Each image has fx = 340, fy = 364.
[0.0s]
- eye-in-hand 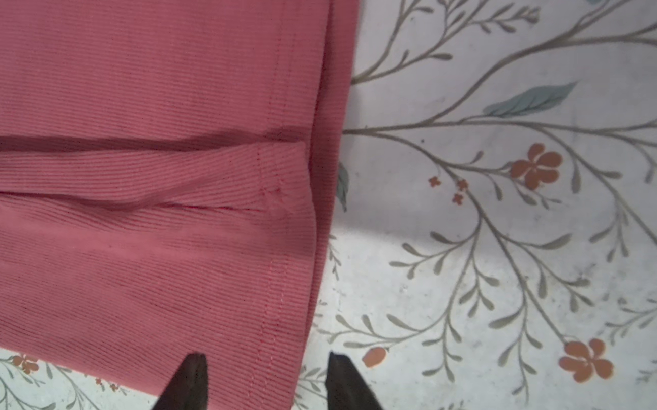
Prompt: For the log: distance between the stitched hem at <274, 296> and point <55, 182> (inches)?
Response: About 4.0in

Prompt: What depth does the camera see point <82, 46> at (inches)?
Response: About 4.7in

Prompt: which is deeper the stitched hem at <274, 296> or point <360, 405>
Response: The stitched hem at <274, 296>

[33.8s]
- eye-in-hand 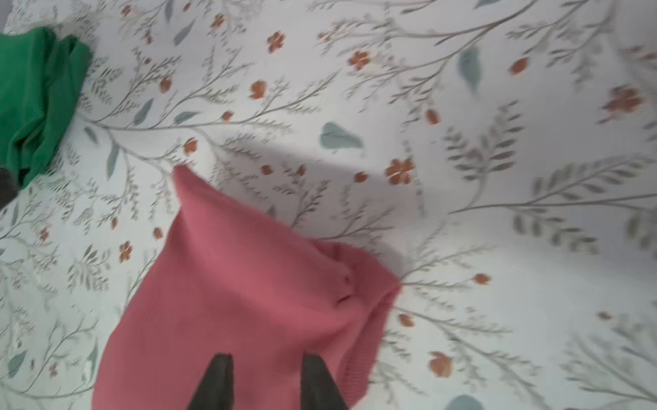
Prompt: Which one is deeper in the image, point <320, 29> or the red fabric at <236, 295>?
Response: Point <320, 29>

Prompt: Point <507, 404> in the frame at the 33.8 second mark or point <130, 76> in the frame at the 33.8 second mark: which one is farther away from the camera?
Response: Point <130, 76> in the frame at the 33.8 second mark

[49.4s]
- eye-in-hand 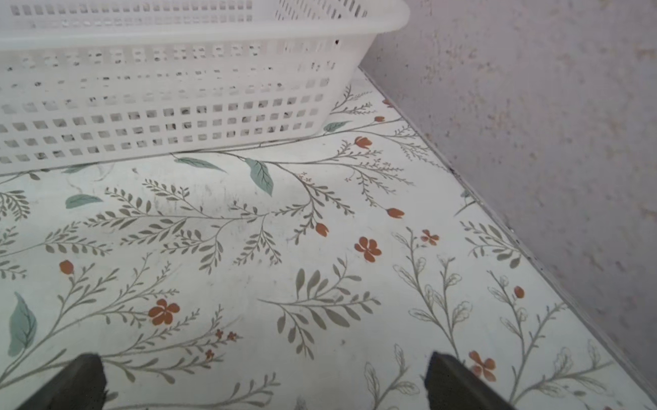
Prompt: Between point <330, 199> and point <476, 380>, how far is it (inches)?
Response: About 6.6in

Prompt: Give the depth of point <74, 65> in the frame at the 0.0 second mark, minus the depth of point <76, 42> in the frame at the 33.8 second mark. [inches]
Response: -8.5in

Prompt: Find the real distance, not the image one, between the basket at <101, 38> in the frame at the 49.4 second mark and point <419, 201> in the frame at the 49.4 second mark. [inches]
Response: About 8.8in

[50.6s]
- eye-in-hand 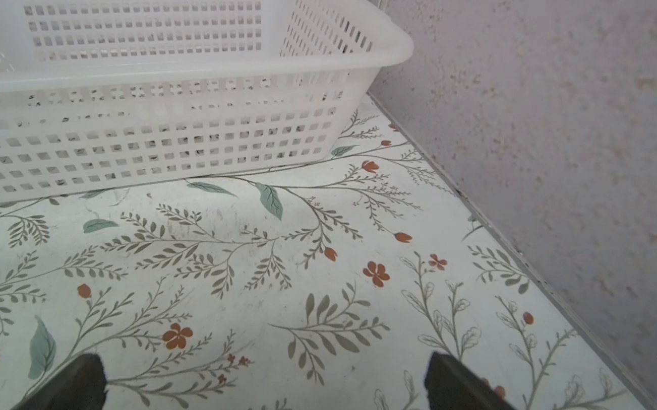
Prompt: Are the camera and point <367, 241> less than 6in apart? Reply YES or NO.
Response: NO

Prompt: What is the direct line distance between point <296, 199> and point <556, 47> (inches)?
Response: About 8.6in

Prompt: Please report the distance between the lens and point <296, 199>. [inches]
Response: About 10.4in

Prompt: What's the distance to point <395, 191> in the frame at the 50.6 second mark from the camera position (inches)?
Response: About 11.5in

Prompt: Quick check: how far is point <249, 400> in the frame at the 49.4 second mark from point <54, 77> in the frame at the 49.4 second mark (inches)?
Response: About 7.0in

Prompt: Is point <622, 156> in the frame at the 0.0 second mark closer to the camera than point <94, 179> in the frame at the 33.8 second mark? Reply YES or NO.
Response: YES

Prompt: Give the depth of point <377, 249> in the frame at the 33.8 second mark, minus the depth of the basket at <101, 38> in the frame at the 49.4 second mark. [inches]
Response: 3.2in

